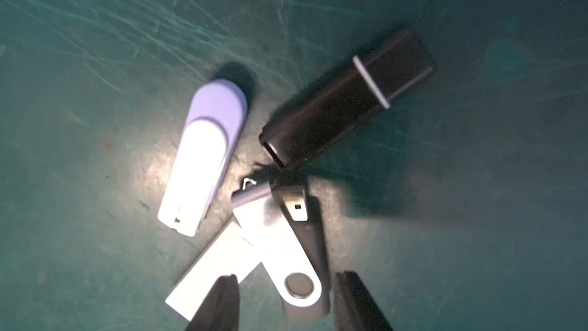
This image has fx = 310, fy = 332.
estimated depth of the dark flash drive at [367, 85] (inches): 3.7
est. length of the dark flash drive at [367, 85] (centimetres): 5.7
